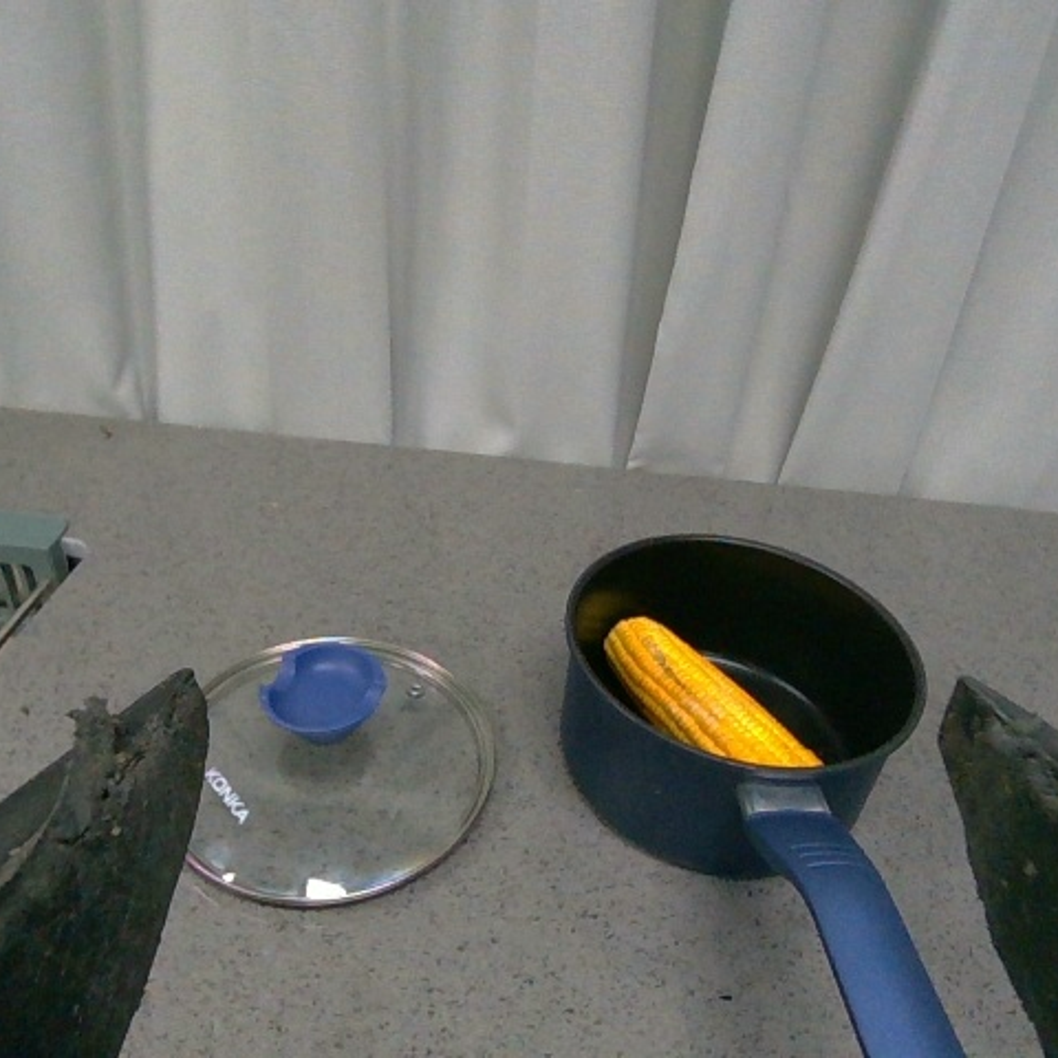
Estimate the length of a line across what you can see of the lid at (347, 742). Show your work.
Actual size ≈ 12.3 cm
Edge pixels: (330, 905), (359, 640)
Size in the image = sqrt((359 - 330)^2 + (905 - 640)^2) = 267 px
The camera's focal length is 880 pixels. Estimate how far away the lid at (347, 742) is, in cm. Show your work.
Depth = focal length * actual size / size in the image = 880 * 12.3 / 267 = 40.5 cm
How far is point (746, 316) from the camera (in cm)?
64.4
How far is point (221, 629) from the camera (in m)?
0.533
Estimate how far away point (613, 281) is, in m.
0.636
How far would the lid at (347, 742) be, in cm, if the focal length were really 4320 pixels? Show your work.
Depth = focal length * actual size / size in the image = 4320 * 12.3 / 267 = 199.0 cm
